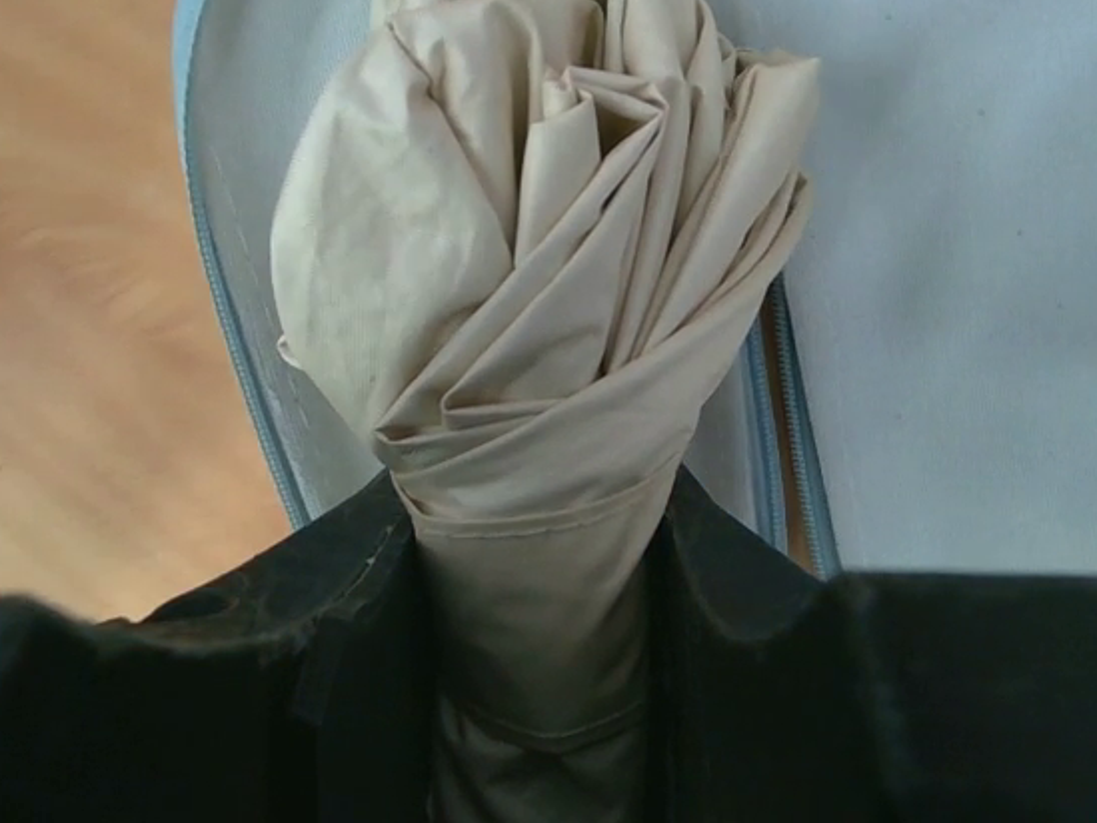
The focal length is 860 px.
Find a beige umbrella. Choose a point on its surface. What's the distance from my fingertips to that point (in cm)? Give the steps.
Where the fingertips would meet: pixel (550, 446), depth ≈ 14.9 cm
Beige umbrella: pixel (548, 196), depth ≈ 9.1 cm
Forward = object depth - fingertip depth = 9.1 - 14.9 = -5.8 cm
Right of the fingertips ≈ 0.2 cm
Down from the fingertips ≈ -3.3 cm
Distance = √(forward² + right² + down²) = √((-5.8)² + 0.2² + (-3.3)²) = 6.7 cm
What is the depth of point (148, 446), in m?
0.197
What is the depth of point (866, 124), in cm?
14.3
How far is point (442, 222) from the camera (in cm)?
9.1
